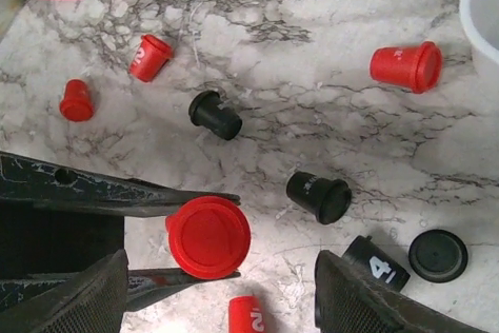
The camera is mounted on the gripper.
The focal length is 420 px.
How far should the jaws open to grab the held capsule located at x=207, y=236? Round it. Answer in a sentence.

The held capsule located at x=207, y=236 is roughly 4 centimetres across.

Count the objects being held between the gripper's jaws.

One.

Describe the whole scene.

Several small red and black cup-shaped pieces, some with white markings, are scattered on a white surface with grey marble veining. A dark gripper reaching in from the left holds a red piece between its jaws. Part of a white container is visible at the upper right.

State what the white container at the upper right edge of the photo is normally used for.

It is normally used for holding or storing things.

